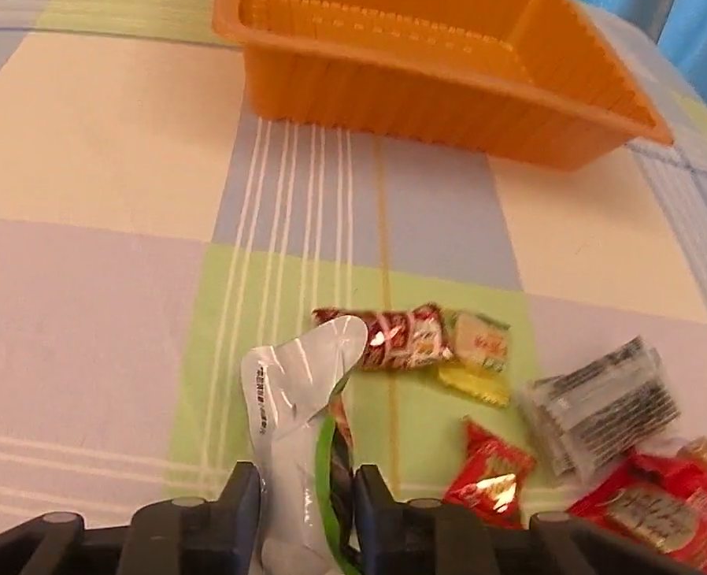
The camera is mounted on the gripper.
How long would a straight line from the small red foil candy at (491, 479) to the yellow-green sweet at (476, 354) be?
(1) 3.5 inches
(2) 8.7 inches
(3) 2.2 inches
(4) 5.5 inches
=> 3
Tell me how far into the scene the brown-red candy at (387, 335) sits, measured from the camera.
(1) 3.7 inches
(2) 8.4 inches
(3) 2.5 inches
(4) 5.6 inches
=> 2
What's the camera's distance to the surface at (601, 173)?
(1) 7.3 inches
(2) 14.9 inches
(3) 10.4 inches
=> 2
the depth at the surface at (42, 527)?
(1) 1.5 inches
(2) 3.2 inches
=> 2
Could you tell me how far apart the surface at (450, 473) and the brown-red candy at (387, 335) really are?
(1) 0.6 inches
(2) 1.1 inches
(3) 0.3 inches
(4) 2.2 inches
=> 4
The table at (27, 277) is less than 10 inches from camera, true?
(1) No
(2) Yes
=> 2
